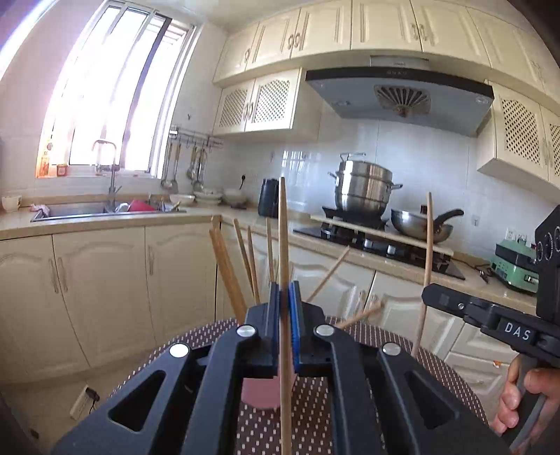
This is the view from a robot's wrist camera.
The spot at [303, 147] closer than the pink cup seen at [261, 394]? no
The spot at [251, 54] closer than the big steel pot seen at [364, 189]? no
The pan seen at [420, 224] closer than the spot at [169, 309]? yes
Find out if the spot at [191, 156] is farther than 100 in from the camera no
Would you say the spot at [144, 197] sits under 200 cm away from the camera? yes
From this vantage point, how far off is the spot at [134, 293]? Roughly 759 mm.
